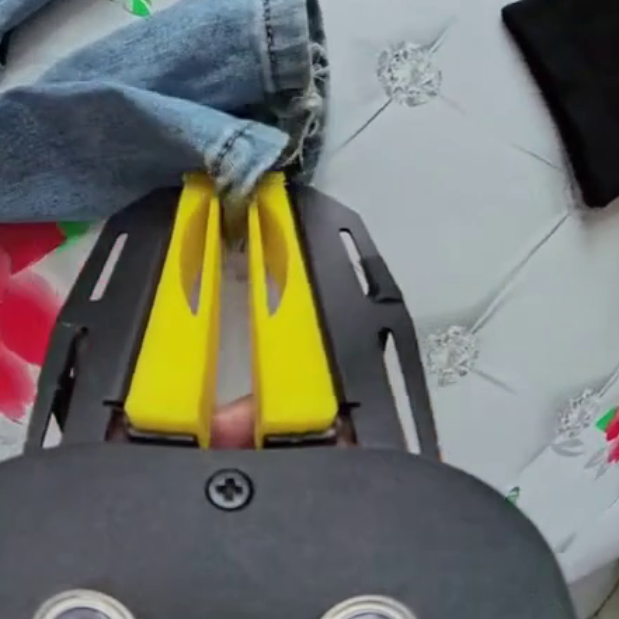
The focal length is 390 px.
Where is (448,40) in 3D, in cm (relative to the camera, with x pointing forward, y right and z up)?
(15.5, 7.4, 12.0)

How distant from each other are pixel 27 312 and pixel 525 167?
269 millimetres

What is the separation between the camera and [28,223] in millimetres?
169

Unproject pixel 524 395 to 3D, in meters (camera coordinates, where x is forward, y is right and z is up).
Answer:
(0.206, 0.116, -0.052)

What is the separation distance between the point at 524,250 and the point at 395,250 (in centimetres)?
6.8

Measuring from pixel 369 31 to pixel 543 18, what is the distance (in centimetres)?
9.3

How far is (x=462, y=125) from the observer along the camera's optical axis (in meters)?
0.166

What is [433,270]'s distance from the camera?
18.3 cm

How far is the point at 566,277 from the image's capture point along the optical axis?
18.9 cm

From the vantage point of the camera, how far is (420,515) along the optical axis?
54mm

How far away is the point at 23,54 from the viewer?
0.471ft

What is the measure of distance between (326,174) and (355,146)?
19 millimetres

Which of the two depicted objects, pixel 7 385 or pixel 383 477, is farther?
pixel 7 385

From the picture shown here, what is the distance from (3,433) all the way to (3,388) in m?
0.036

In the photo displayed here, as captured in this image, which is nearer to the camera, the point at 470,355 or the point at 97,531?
the point at 97,531

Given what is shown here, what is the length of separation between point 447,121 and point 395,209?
4.8 centimetres

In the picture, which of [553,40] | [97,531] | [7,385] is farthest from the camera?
[7,385]

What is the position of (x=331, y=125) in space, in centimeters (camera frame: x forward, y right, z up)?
(16.3, 1.2, 8.0)

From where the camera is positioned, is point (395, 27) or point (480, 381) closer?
point (395, 27)

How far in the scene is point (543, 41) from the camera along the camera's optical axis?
5.82 inches

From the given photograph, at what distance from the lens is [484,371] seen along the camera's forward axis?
7.84 inches

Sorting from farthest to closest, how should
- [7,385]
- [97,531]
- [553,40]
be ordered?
[7,385] → [553,40] → [97,531]

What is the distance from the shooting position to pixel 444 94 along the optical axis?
16.2 centimetres
